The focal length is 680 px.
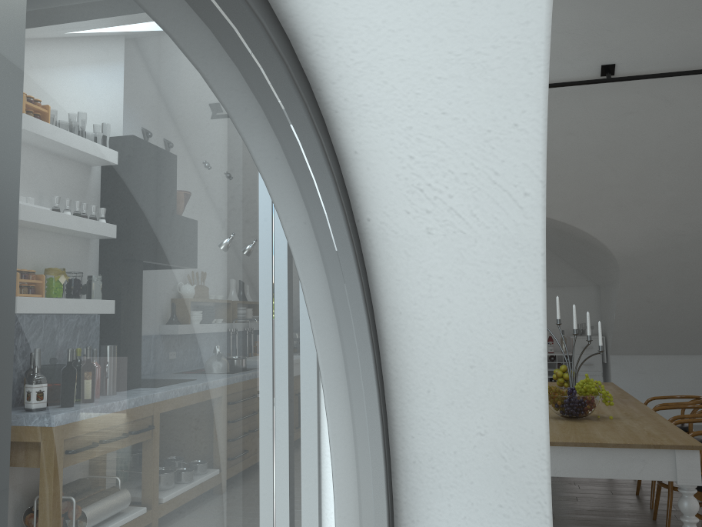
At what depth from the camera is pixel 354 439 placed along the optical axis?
12692 millimetres

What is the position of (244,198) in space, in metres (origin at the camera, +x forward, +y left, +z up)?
(31.31, 4.89, 2.98)

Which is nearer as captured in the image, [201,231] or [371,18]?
[371,18]

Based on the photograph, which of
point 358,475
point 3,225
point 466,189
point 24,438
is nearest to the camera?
point 466,189

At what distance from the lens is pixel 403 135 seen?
83 cm

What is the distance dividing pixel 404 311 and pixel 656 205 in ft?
22.7

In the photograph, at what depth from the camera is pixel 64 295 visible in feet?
109

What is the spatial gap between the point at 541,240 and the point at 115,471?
112 ft

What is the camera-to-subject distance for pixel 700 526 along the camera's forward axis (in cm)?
478

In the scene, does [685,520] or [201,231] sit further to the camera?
[201,231]

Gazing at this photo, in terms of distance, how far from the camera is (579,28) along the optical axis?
228 inches

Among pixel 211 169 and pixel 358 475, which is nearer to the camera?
pixel 358 475

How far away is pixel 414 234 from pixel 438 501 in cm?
48

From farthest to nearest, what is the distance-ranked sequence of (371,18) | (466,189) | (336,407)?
1. (336,407)
2. (466,189)
3. (371,18)

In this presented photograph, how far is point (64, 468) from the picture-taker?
31.7 m

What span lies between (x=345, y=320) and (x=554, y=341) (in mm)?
4490

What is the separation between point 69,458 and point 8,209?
19284 millimetres

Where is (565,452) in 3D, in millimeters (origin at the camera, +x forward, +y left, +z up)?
(3661, -1138, -1003)

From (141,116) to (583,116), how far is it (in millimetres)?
29890

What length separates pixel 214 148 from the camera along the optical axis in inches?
1258

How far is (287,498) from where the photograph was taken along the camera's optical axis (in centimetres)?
1426

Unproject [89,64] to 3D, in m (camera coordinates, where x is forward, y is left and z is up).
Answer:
(32.13, 12.48, 9.50)

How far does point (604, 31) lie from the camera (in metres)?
5.78
